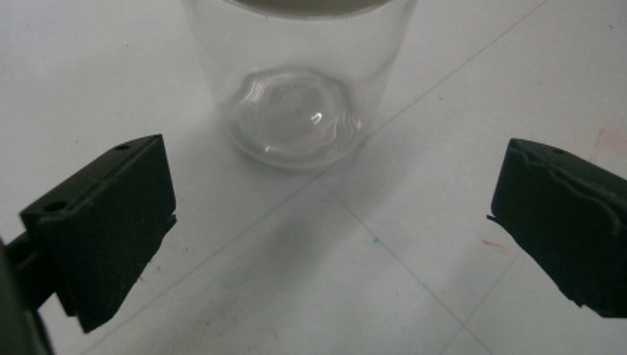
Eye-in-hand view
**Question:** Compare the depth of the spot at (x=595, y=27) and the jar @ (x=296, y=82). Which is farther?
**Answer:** spot at (x=595, y=27)

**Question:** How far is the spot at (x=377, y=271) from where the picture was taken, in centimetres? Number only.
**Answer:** 14.4

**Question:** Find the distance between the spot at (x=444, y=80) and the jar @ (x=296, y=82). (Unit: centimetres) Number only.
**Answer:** 9.3

